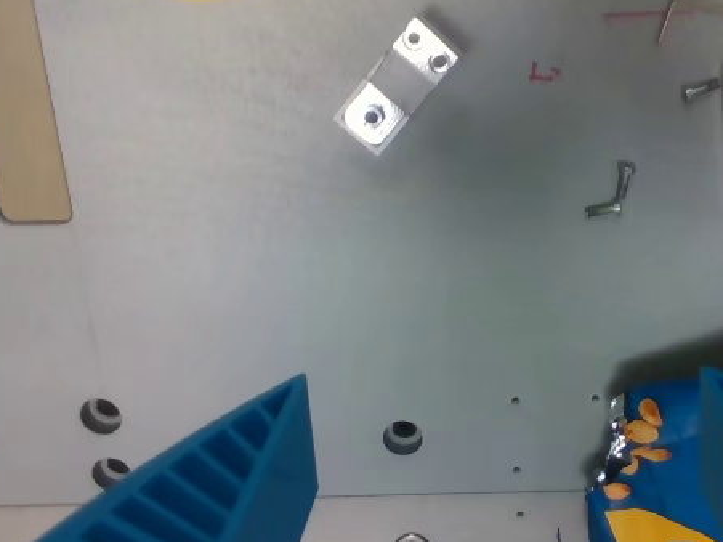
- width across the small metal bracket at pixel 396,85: 2 cm.
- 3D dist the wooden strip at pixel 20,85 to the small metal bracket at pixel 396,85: 15 cm.
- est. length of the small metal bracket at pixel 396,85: 5 cm.
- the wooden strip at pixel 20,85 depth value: 38 cm.
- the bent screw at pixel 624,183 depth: 39 cm.
